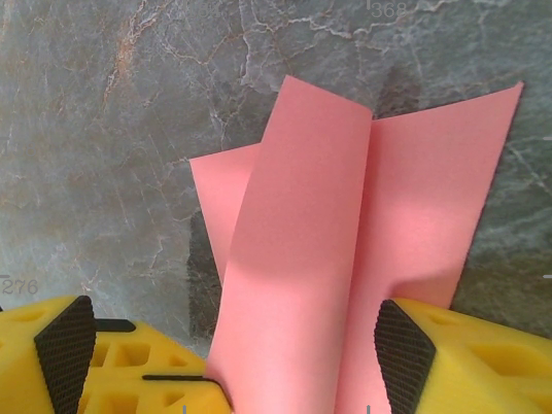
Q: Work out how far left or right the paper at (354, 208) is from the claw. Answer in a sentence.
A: Seen from the wrist camera, the paper at (354, 208) is offset from the fingertips by 1.0 inches right.
